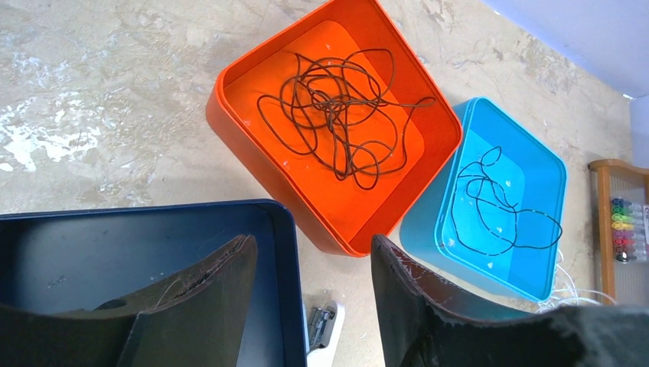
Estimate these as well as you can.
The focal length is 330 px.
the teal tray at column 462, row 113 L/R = right
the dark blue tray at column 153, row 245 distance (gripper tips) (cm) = 16.1
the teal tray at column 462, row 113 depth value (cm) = 35.6
